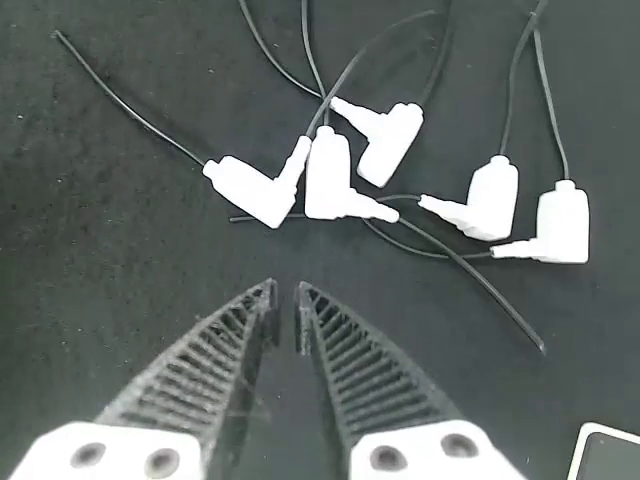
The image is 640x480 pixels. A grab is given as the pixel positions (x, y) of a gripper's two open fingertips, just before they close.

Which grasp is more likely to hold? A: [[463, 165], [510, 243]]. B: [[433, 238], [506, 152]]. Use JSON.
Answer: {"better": "B", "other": "blocked"}

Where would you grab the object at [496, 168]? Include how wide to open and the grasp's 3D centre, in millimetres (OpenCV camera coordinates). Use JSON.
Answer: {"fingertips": [[426, 237], [524, 176]], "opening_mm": 82, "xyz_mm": [110, -18, 308]}

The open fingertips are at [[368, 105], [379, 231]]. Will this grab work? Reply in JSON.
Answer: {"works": false, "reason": "off_balance"}

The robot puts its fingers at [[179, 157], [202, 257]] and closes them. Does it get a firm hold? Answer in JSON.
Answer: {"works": false, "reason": "misses"}

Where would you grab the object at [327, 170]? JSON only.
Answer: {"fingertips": [[299, 117], [307, 237]]}

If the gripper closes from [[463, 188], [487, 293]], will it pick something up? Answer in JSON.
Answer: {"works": false, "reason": "blocked"}

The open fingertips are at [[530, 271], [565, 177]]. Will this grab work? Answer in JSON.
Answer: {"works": true}

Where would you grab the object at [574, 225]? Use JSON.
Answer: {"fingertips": [[530, 176], [551, 280]]}

